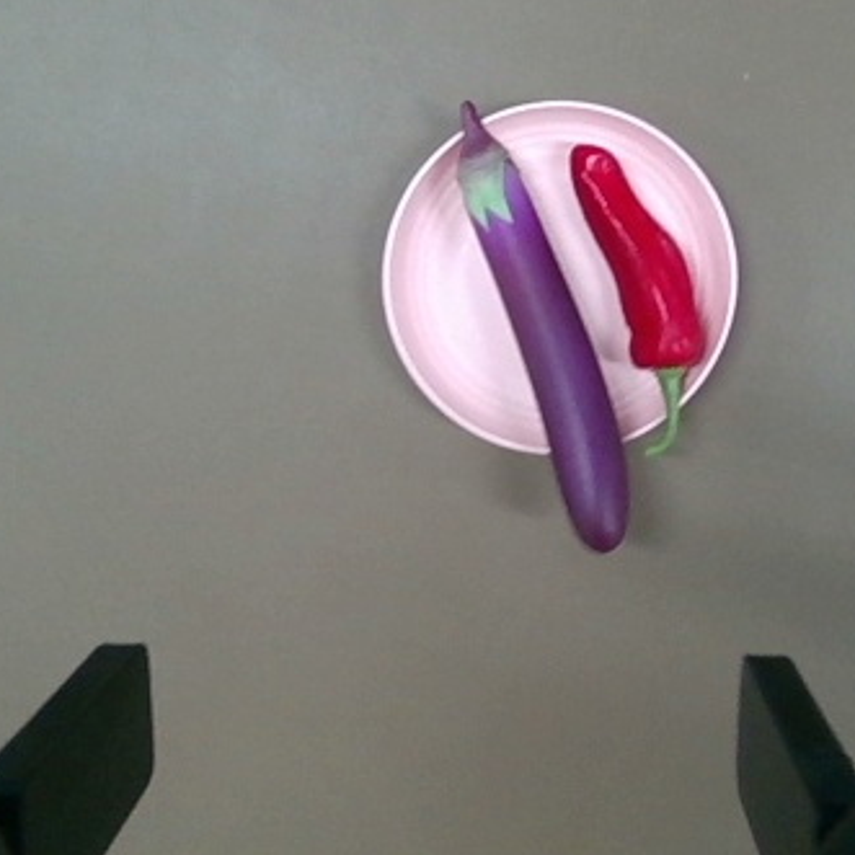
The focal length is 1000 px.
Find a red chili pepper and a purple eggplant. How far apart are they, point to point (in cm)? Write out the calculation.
Red chili pepper: at (647, 259), depth ≈ 54.4 cm
Purple eggplant: at (585, 440), depth ≈ 52.4 cm
Difference across the image ≈ 10.2 cm
Depth difference = 54.4 - 52.4 = 2.0 cm
Total distance = sqrt(difference across the image^2 + depth difference^2) = sqrt(10.2^2 + 2.0^2) = 10.4 cm
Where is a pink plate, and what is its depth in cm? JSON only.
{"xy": [453, 334], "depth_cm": 58.5}
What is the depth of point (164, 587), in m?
0.604
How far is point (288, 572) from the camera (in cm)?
60.2
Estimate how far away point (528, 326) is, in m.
0.534
